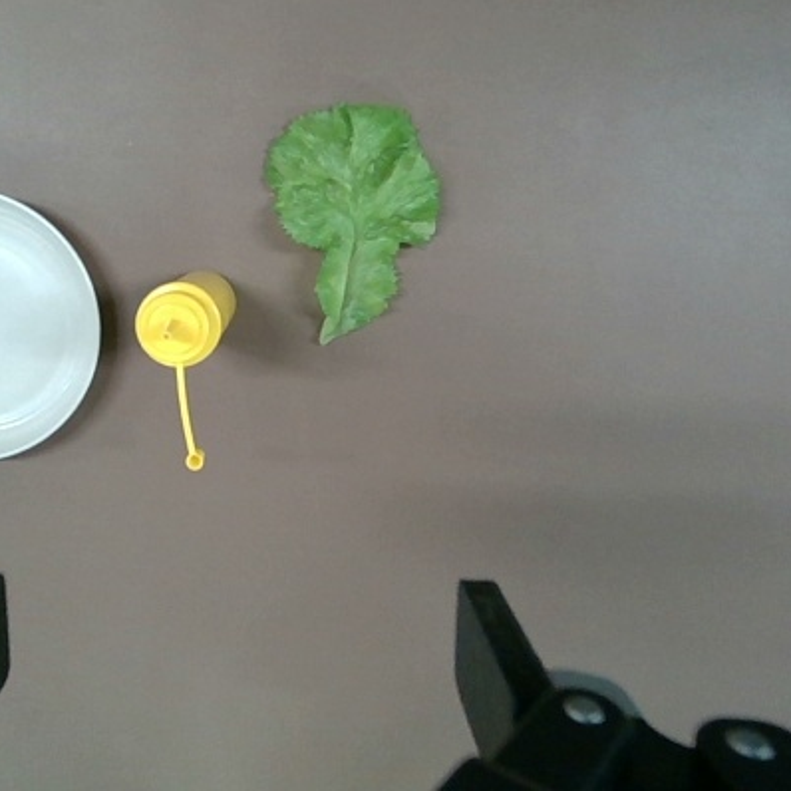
Operator: Is the closest approach of the TCP's axis to the yellow squeeze bottle within 3.9 centimetres? (Y/N)
Robot: N
Operator: State whether the green lettuce leaf appears left or right of the gripper.
Robot: right
Operator: To have my jaws aim straight at the green lettuce leaf, which way in my camera view: up or down?
Robot: up
